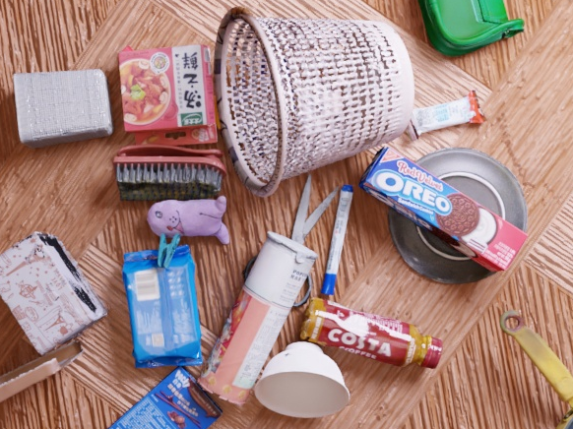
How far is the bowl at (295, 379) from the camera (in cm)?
114.9
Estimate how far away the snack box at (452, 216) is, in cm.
112.8
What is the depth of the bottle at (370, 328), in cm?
115.3
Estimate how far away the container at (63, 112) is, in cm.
117.1
